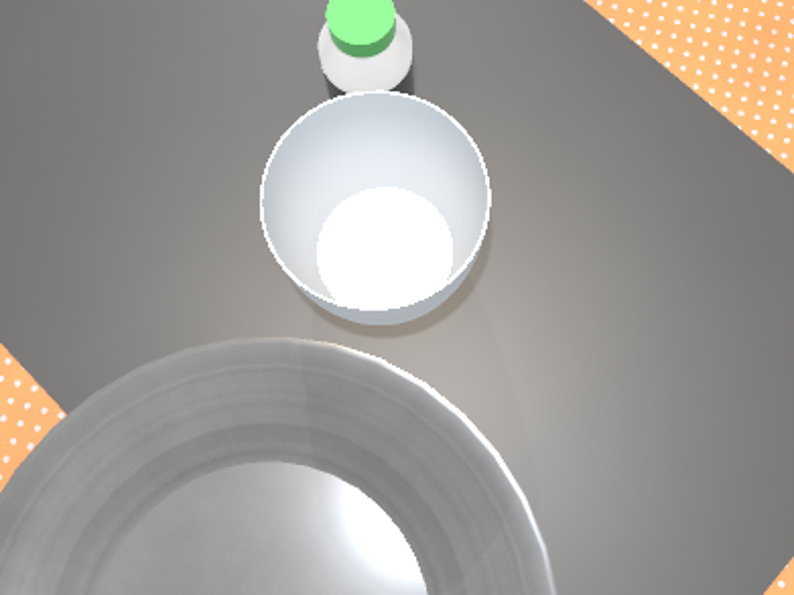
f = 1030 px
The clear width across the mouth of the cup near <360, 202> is 9.3 centimetres.
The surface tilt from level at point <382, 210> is 0 degrees.
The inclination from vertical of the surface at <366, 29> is 90 degrees.
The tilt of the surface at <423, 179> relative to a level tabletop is 75 degrees.
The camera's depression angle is 77 degrees.
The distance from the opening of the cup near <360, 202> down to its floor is 8.8 centimetres.
